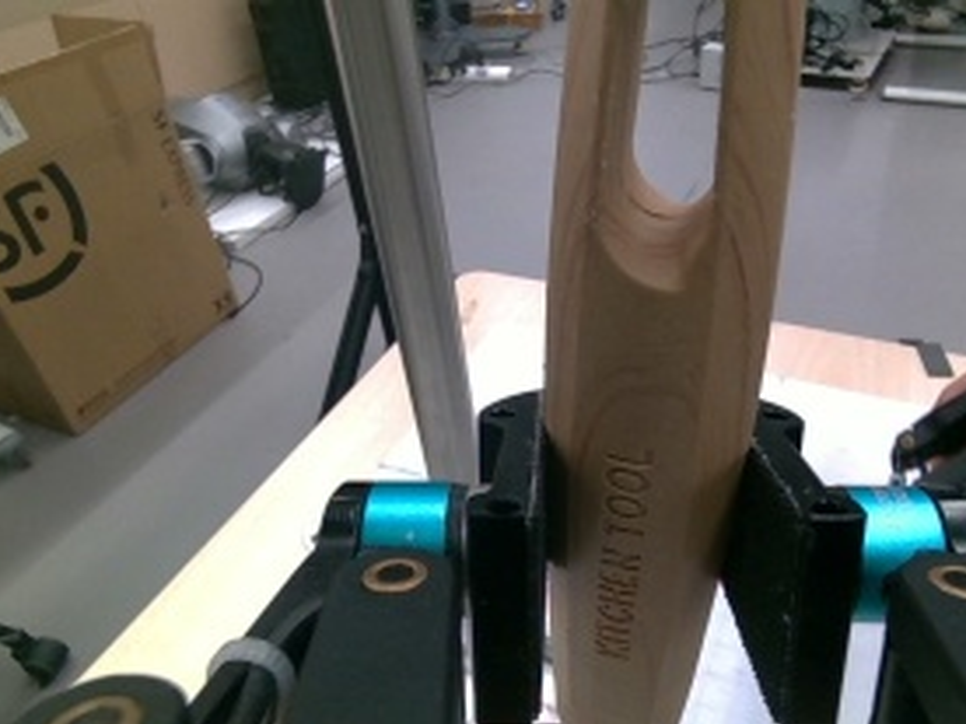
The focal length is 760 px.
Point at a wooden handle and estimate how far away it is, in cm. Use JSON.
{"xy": [659, 292], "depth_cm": 7.9}
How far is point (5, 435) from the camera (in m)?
1.449
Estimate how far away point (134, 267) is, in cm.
158.7
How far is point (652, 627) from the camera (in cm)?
10.8
